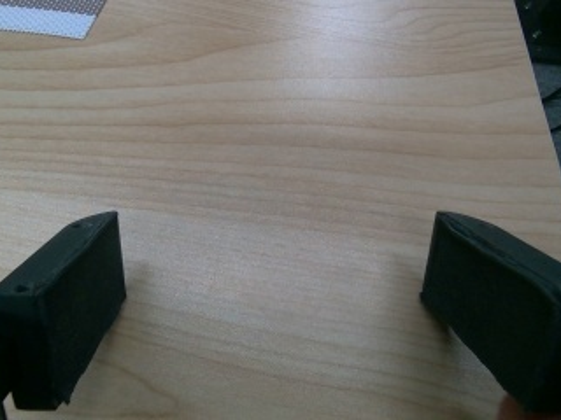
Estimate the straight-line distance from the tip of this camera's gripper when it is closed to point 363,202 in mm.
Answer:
30

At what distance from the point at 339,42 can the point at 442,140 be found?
57 mm

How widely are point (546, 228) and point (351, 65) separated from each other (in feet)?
0.275

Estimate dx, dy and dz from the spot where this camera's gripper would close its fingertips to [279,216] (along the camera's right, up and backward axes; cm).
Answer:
(0.2, 0.5, -0.2)

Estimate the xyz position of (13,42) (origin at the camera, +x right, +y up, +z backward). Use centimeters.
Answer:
(-10.6, 6.7, -14.1)

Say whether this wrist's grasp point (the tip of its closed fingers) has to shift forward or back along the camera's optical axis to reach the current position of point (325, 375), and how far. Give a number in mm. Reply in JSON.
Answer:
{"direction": "back", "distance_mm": 18}

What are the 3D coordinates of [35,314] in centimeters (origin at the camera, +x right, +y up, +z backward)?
(-3.9, -1.7, -5.7)

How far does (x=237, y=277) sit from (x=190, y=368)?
0.086 feet

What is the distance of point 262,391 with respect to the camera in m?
0.092

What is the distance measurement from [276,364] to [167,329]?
0.095ft

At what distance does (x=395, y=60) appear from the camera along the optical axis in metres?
0.150

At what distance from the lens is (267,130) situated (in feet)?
0.425

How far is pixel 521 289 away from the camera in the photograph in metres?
0.066

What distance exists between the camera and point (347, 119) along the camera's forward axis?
13.4cm

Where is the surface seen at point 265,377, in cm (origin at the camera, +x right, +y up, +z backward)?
(-0.4, -4.1, -9.3)

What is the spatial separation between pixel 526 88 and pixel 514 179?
0.043m

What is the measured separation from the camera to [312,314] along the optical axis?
102 mm

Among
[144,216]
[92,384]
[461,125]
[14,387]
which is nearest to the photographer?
[14,387]

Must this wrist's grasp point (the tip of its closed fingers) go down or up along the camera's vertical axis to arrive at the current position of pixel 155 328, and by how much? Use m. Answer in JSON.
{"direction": "down", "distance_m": 0.024}

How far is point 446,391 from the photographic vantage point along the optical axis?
0.315ft

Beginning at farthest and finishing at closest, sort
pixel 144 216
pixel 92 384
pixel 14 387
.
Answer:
pixel 144 216, pixel 92 384, pixel 14 387

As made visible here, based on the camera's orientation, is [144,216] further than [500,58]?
No

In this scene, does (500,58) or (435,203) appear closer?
(435,203)

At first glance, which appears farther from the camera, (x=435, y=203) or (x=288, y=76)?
(x=288, y=76)

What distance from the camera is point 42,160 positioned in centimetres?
11.7

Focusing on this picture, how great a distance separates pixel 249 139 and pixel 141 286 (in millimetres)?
59

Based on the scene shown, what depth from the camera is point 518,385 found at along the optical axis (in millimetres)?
68
